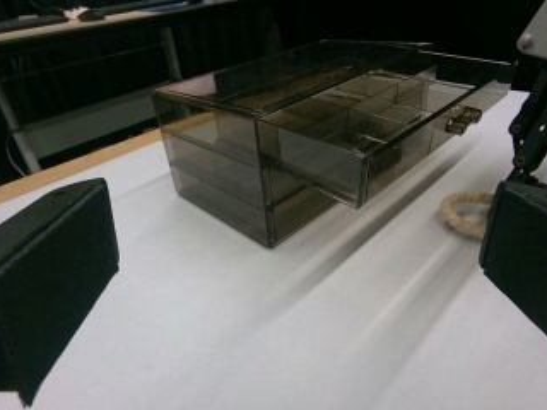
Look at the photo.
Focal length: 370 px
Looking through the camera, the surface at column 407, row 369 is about 19 centimeters away.
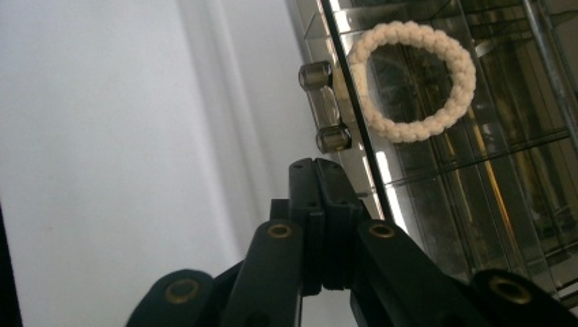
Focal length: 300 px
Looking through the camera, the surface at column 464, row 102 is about 12 centimeters away.
